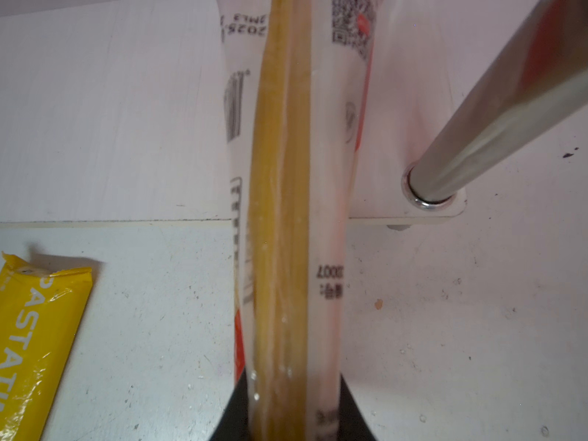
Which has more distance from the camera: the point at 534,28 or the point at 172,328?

The point at 172,328

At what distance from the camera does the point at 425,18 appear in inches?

About 7.1 inches

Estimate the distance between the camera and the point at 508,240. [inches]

About 8.0 inches

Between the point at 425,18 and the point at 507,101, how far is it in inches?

About 5.6 inches

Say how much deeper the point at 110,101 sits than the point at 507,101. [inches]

About 4.3 inches

